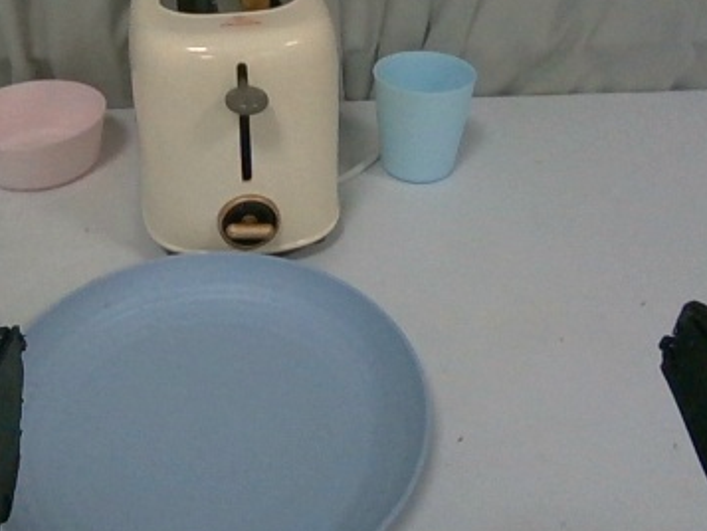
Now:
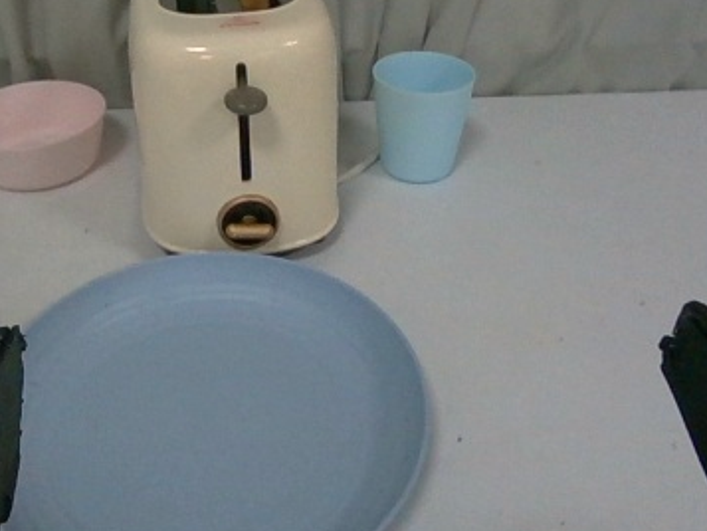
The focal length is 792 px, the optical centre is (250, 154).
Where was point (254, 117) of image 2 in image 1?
[255, 117]
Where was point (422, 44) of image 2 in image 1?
[423, 44]
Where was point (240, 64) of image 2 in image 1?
[241, 64]
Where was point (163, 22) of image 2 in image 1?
[163, 22]
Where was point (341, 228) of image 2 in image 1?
[342, 228]
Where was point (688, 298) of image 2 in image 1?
[688, 298]
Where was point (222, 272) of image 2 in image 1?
[223, 272]
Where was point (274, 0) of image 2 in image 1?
[274, 0]
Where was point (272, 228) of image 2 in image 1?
[273, 228]
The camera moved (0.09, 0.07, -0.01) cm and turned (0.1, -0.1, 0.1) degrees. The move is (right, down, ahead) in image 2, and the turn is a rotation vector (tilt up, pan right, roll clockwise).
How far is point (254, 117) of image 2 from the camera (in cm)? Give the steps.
Match in image 1: (255, 117)
Lens distortion: small
Without the rotation = (255, 117) rotated by (-0.1, 0.1, -0.1) degrees = (256, 118)
Shift in x = 256 - 254 = 2 px, too small to triangulate
Estimated depth ≈ 46.9 cm
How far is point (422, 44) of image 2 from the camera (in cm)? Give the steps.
Match in image 1: (423, 44)
Lens distortion: small
Without the rotation = (423, 44) rotated by (-0.1, 0.1, -0.1) degrees = (424, 45)
Shift in x = 424 - 422 = 2 px, too small to triangulate
Estimated depth ≈ 69.4 cm
